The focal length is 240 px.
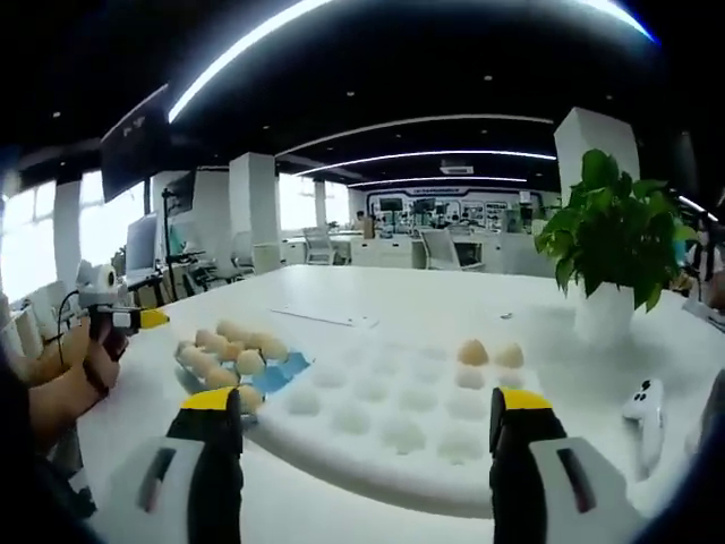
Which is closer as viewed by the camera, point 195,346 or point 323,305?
point 195,346

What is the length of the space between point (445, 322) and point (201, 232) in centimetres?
459.9

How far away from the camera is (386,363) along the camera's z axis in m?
0.31

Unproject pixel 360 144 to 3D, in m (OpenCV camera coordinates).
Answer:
(-0.118, -2.673, 4.140)

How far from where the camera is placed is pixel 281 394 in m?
0.24

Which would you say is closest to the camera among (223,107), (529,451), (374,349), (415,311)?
(529,451)

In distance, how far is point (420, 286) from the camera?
0.78 metres

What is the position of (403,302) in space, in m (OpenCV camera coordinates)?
(0.099, 0.057, 0.635)

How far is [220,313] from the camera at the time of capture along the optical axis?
1.929ft

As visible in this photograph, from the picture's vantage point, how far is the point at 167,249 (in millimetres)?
1494

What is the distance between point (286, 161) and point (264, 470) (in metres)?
5.58

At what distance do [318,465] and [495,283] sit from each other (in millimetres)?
788

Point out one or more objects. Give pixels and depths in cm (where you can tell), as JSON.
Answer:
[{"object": "small white controller", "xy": [644, 402]}, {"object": "white table", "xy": [432, 300], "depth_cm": 63.2}, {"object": "potted green plant", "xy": [612, 238]}]

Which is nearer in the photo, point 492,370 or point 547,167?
point 492,370

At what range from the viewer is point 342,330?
1.584 ft

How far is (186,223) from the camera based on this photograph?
3.34m

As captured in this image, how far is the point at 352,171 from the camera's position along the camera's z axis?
5.08 m

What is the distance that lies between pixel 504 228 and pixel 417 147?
2.49 metres
